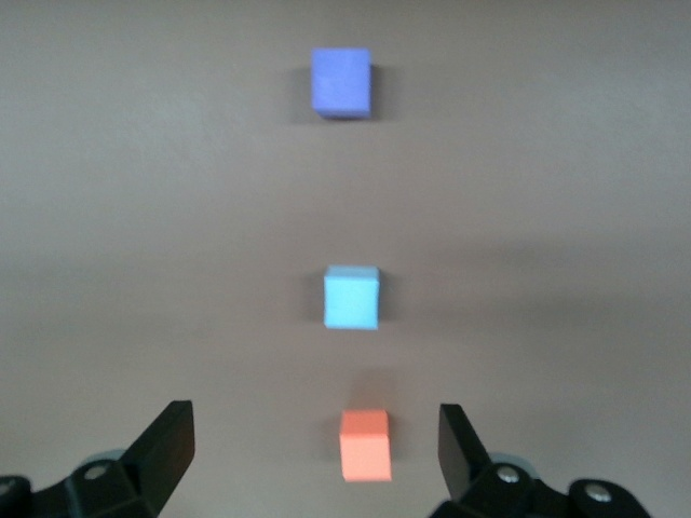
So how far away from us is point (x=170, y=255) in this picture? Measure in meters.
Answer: It's roughly 0.547 metres from the lens.
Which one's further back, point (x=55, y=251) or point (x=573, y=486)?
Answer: It would be point (x=55, y=251).
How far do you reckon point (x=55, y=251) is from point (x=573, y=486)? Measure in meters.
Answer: Estimated: 0.639 metres.
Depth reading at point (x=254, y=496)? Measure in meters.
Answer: Its depth is about 0.620 metres.
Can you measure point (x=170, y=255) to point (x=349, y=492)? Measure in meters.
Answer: I get 0.425 metres.
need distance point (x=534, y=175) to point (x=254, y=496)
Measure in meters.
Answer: approx 0.597 metres
